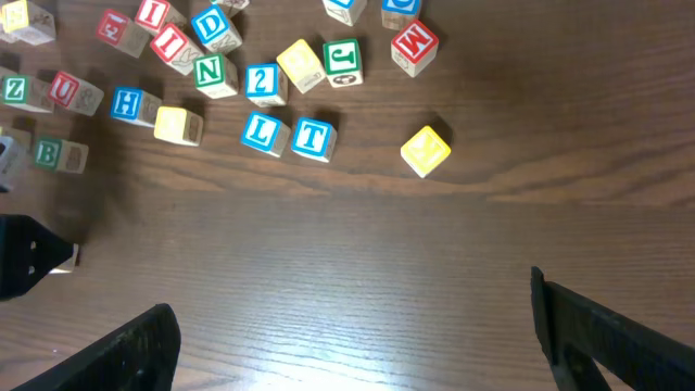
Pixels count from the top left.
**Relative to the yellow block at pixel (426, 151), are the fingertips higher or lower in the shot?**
Lower

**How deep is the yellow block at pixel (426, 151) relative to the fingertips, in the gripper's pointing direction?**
Approx. 20.3 cm

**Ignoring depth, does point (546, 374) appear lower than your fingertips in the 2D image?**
Yes

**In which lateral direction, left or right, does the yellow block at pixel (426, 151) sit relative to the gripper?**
Right

